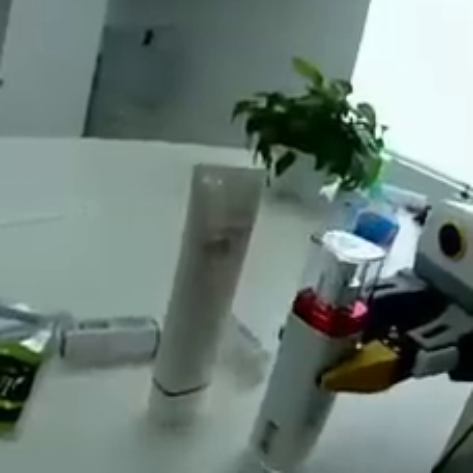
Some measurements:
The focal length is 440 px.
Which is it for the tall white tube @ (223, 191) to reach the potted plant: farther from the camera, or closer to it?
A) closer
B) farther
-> B
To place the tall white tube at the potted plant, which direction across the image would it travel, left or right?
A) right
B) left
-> A
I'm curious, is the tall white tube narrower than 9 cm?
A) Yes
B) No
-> A
